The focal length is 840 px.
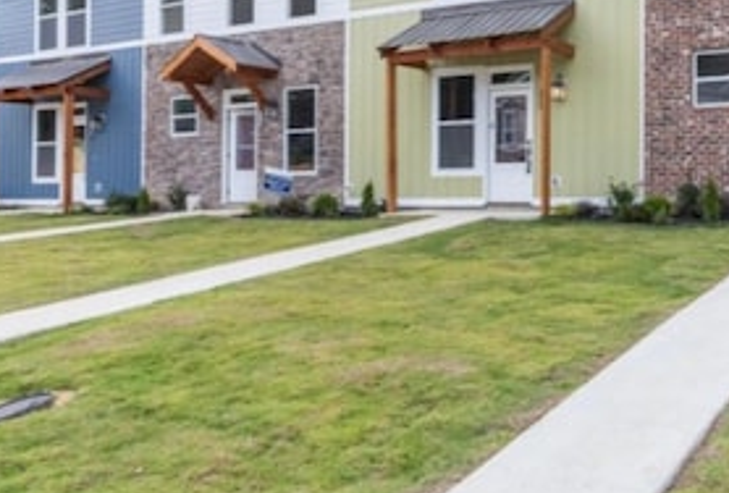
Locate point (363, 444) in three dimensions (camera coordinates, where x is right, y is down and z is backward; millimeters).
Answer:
(20, 909, -4126)

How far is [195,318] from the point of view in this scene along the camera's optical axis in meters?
7.22

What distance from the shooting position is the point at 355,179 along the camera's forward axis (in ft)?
51.8

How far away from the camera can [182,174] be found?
18.6 metres

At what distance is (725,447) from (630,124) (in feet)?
31.2

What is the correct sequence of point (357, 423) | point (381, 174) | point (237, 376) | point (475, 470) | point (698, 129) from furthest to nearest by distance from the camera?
1. point (381, 174)
2. point (698, 129)
3. point (237, 376)
4. point (357, 423)
5. point (475, 470)

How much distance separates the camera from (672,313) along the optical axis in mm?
6039

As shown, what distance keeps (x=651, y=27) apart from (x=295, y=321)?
26.7 ft

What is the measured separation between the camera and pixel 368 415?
4.48 meters

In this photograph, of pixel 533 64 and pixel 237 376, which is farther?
pixel 533 64

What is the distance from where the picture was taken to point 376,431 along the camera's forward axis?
4265mm

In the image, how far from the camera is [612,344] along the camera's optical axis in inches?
212

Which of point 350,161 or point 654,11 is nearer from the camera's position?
point 654,11

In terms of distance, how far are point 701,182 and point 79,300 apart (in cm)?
821

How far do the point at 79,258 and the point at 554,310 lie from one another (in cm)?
708

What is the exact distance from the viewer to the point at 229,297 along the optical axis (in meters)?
8.09

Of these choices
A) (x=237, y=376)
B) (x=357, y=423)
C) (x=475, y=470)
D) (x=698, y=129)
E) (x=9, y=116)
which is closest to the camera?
(x=475, y=470)

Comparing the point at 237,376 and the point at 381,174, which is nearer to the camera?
the point at 237,376

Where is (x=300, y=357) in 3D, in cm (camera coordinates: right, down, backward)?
(-37, 70, -570)

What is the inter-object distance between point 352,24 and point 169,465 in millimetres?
12691

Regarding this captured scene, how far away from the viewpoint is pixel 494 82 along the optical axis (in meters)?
14.0

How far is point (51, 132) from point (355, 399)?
743 inches

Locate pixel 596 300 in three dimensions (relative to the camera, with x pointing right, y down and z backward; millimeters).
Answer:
(1889, 443, -6724)
